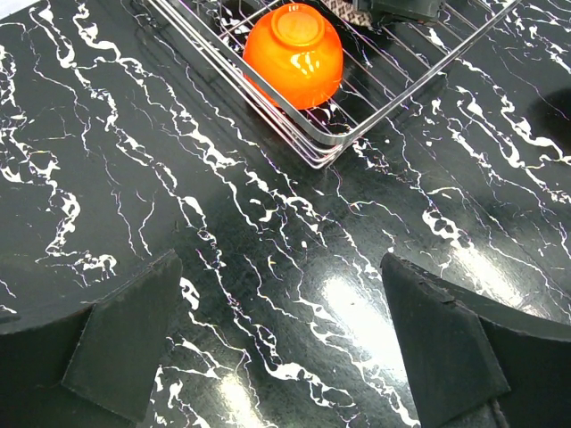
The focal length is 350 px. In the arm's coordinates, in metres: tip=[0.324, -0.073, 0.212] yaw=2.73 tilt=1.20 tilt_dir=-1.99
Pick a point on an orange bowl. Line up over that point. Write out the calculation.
Orange bowl: at (294, 49)
Going straight down, the gripper lands at: (276, 303)
Offset right in the picture ~ 0.011 m
Offset up in the picture ~ 0.224 m
Picture right, in the arm's axes = (cos(yaw), sin(yaw)) = (cos(2.73), sin(2.73)) = (-0.916, 0.400)
Picture up, in the arm's axes = (-sin(yaw), cos(yaw)) = (-0.400, -0.916)
Move = offset right * picture right + offset up * picture up = 0.011 * (-0.916, 0.400) + 0.224 * (-0.400, -0.916) = (-0.100, -0.201) m
Goal = tip + move = (0.324, -0.073) + (-0.100, -0.201) = (0.224, -0.274) m
Distance to move = sqrt((-0.100)**2 + (-0.201)**2) = 0.225 m
Lined up before the move (within 0.02 m)? 0.225 >= 0.02, so no
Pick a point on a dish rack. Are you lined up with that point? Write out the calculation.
Dish rack: at (391, 60)
Going straight down, the gripper lands at: (276, 303)
Offset right in the picture ~ 0.137 m
Offset up in the picture ~ 0.296 m
Picture right, in the arm's axes = (cos(yaw), sin(yaw)) = (cos(2.73), sin(2.73)) = (-0.916, 0.400)
Picture up, in the arm's axes = (-sin(yaw), cos(yaw)) = (-0.400, -0.916)
Move = offset right * picture right + offset up * picture up = 0.137 * (-0.916, 0.400) + 0.296 * (-0.400, -0.916) = (-0.244, -0.216) m
Goal = tip + move = (0.324, -0.073) + (-0.244, -0.216) = (0.080, -0.289) m
Distance to move = sqrt((-0.244)**2 + (-0.216)**2) = 0.326 m
Lined up (within 0.02 m)? 0.326 >= 0.02, so no
